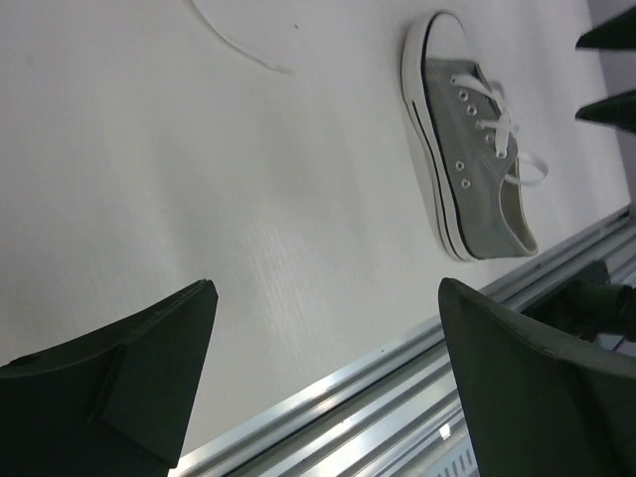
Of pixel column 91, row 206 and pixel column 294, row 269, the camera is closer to pixel column 91, row 206.
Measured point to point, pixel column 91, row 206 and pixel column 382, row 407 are 11.2 inches apart.
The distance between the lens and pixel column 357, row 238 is 13.7 inches.
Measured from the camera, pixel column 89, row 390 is 2.8 inches away.
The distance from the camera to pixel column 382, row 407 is 13.8 inches.
